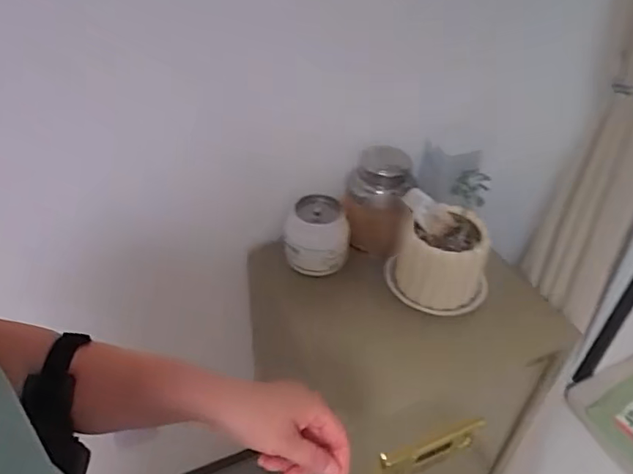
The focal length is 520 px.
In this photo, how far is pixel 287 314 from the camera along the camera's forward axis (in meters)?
0.921

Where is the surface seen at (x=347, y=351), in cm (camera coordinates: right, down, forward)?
(5.3, 19.5, 89.1)

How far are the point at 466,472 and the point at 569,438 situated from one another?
0.267 m

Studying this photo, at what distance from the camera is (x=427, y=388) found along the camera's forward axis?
85.6 cm

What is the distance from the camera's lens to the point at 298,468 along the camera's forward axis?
18.70 inches

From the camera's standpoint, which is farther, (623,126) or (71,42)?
(623,126)

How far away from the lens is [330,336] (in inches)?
35.51

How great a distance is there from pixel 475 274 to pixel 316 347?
0.294 m

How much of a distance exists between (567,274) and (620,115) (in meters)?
0.320

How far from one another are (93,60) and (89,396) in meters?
0.395

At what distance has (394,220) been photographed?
2.936 ft

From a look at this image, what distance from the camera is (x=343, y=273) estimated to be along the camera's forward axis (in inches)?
36.97

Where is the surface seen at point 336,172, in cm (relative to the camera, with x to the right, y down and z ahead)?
(3.7, -12.0, 96.8)

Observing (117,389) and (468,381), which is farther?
(468,381)

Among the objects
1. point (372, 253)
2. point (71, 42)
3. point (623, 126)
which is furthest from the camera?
point (372, 253)

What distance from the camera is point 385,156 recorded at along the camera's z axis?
904 mm

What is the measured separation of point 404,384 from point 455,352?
0.102m

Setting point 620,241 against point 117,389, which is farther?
point 620,241

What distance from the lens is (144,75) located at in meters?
0.675

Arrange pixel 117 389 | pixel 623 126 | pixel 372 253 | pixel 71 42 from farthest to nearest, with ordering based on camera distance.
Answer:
pixel 372 253
pixel 623 126
pixel 71 42
pixel 117 389

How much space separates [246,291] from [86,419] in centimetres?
49.6

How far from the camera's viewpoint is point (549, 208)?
35.32 inches

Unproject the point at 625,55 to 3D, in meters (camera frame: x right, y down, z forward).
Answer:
(0.406, -0.239, 0.690)
